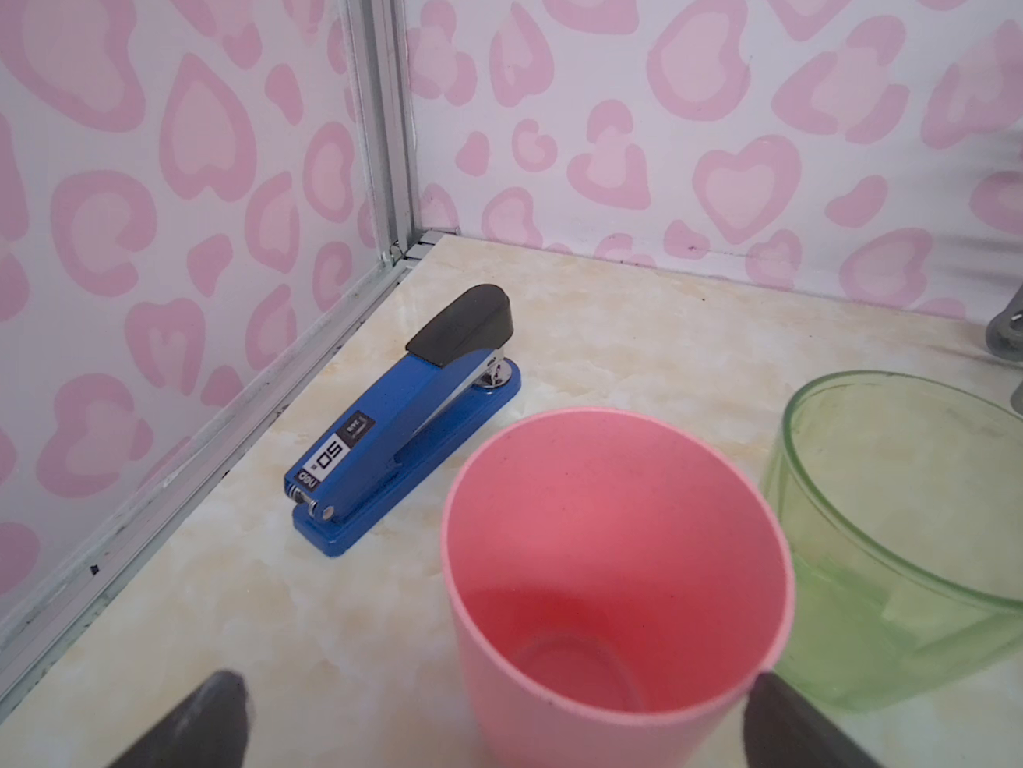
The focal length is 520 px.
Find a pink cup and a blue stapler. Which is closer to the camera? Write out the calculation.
Pink cup: at (611, 584), depth ≈ 18.6 cm
Blue stapler: at (400, 422), depth ≈ 24.3 cm
Comparison: 18.6 < 24.3
Closer: pink cup
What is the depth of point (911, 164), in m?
0.356
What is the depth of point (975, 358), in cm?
33.3
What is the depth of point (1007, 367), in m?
0.325
